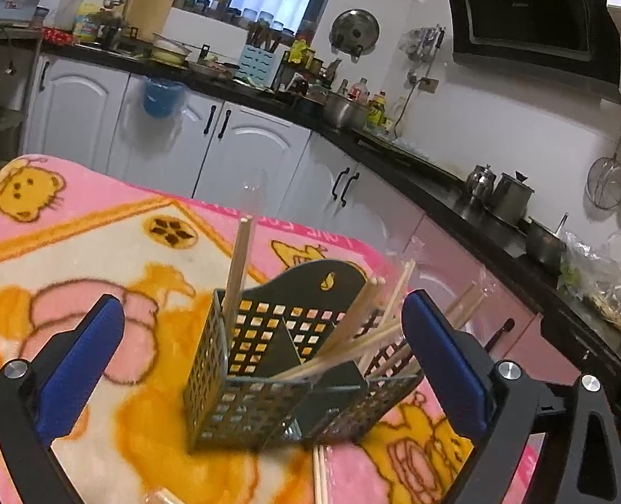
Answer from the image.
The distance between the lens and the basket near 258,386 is 8.1 inches.
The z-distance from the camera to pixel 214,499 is 8.0 inches.
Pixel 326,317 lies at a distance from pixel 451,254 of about 19.9 inches.
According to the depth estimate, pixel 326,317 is 11.7 inches from the camera.
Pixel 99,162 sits 47.7 inches from the camera.
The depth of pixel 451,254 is 27.7 inches.
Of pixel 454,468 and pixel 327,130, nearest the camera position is pixel 454,468.
